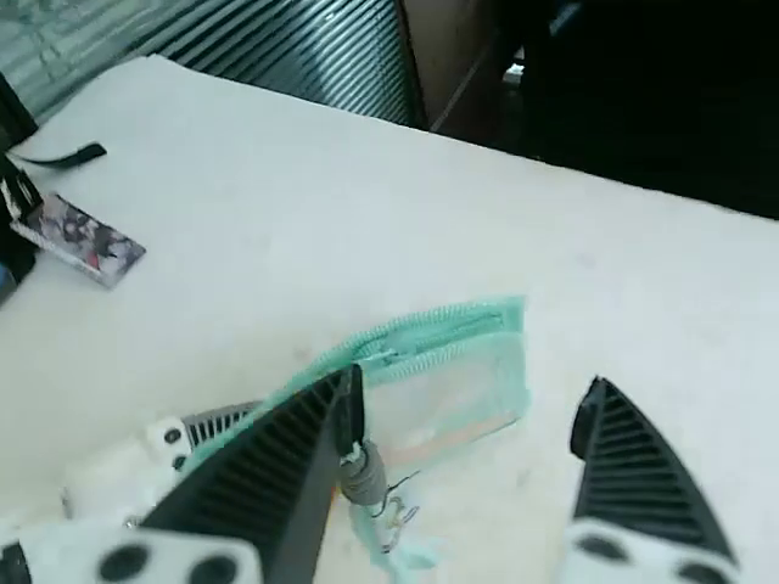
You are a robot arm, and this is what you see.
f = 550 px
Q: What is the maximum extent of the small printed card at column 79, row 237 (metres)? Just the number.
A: 0.096
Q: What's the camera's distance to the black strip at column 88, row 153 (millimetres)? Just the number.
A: 612
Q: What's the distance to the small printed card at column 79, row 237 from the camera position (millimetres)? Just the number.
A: 497
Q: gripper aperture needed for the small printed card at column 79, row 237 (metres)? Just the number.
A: 0.047
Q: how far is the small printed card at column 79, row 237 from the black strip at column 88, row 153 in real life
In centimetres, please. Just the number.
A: 16.6
